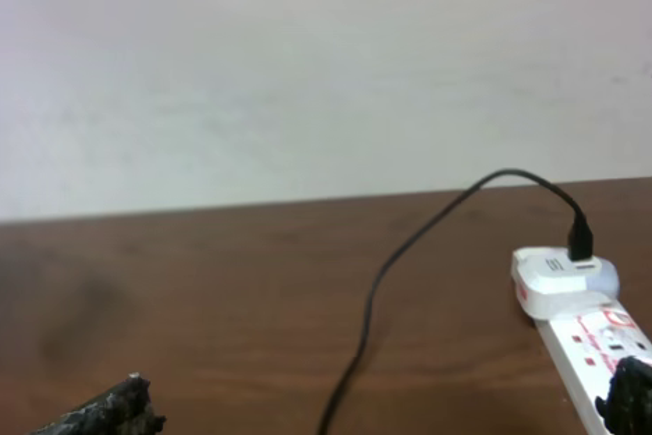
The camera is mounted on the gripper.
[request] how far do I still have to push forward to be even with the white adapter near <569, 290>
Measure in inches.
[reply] 8.3 inches.
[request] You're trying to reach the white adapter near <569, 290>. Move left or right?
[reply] Right.
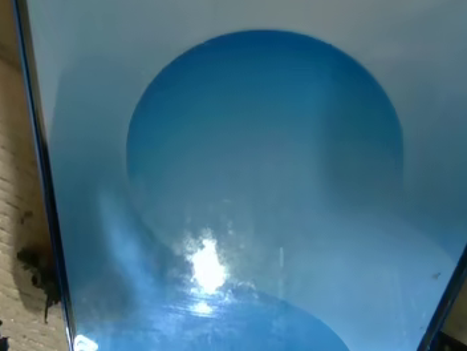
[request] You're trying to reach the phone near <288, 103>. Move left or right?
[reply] Right.
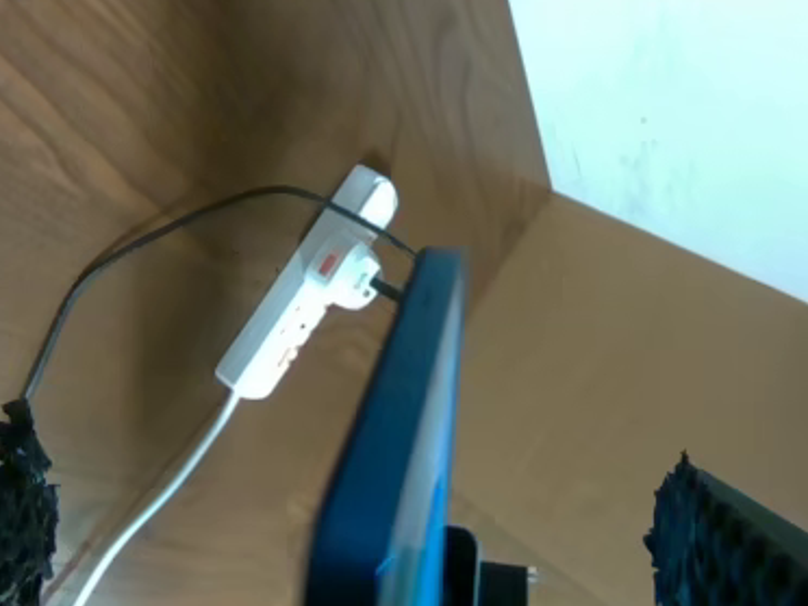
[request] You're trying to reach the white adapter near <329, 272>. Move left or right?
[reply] Left.
